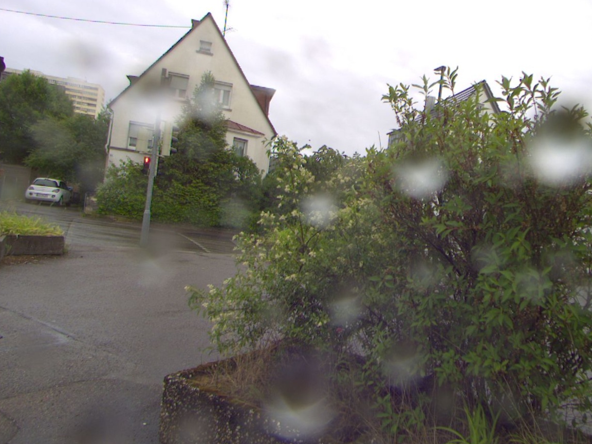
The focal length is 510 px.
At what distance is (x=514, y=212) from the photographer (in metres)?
1.97

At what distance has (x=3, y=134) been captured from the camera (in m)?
38.7

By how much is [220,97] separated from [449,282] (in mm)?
27167

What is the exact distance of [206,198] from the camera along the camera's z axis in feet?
82.6

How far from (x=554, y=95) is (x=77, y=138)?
108ft

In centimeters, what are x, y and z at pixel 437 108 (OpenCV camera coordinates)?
(70, -54, 244)

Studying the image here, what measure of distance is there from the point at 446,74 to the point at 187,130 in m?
23.9

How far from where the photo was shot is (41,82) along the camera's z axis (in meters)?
40.7

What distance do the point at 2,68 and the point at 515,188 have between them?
19.1ft

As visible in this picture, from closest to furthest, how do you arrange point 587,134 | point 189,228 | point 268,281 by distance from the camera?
1. point 587,134
2. point 268,281
3. point 189,228

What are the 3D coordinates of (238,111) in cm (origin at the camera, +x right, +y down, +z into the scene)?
(-308, -584, 2853)

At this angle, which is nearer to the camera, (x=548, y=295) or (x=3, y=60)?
(x=548, y=295)

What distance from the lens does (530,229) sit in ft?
6.41

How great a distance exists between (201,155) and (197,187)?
60.3 inches

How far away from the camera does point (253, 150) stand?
28.7 m

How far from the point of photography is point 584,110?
2.05 meters

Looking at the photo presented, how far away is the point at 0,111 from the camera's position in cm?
3880

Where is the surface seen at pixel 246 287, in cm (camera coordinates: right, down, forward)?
(-75, 99, 816)

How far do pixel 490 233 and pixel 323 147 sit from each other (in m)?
38.1

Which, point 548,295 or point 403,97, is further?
point 403,97

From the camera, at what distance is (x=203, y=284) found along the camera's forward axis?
807 centimetres

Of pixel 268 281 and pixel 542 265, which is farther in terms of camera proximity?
pixel 268 281

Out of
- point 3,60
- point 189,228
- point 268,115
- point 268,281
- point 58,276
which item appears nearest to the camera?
point 3,60
